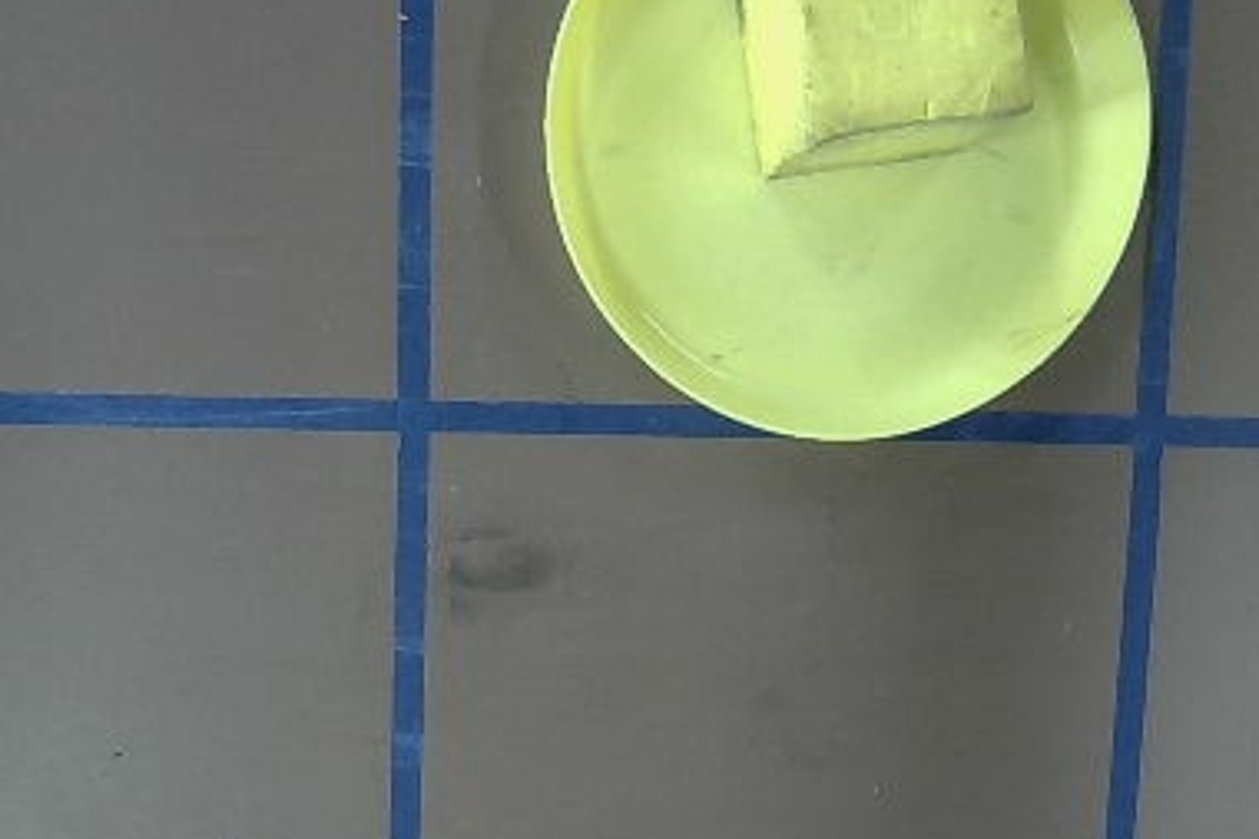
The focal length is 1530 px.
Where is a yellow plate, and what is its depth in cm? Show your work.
Position in the image: (843, 306)
Edge pixels: (548, 134), (1148, 134)
Size in the image = 1148 - 548 = 600 px
Real size ≈ 18.4 cm
Depth = focal length × real size / size in the image = 1530 × 18.4 / 600 = 46.9 cm
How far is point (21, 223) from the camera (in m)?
0.472
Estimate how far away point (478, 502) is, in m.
0.490
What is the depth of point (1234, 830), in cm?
51.8
